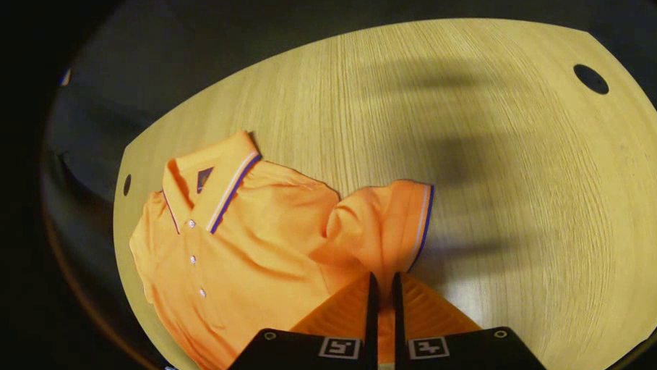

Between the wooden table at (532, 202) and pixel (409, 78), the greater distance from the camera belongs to pixel (409, 78).
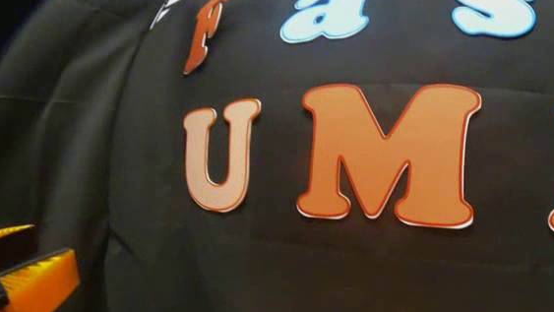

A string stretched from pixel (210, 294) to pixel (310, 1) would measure 88 centimetres.
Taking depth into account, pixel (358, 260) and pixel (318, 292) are 13 centimetres apart.
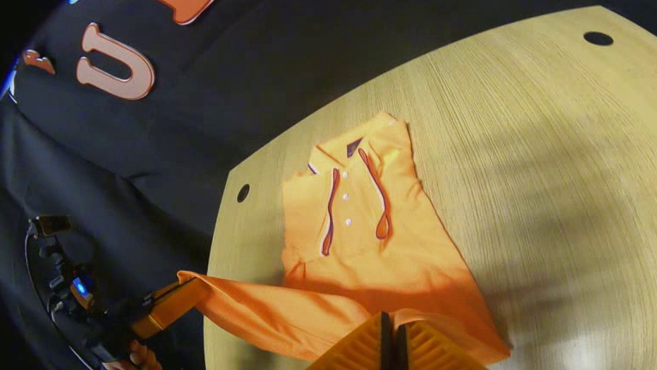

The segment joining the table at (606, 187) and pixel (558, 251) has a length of 9 centimetres.
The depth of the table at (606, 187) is 15 centimetres.
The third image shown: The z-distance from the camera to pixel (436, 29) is 40 centimetres.
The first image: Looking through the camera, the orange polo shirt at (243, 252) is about 19 centimetres away.
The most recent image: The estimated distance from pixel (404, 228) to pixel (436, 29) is 41 centimetres.
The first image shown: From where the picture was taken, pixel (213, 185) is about 23 centimetres away.
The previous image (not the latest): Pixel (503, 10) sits 49 centimetres from the camera.
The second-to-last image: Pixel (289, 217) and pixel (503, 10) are 69 centimetres apart.
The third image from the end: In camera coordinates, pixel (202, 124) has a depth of 30 centimetres.
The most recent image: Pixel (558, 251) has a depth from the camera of 16 centimetres.
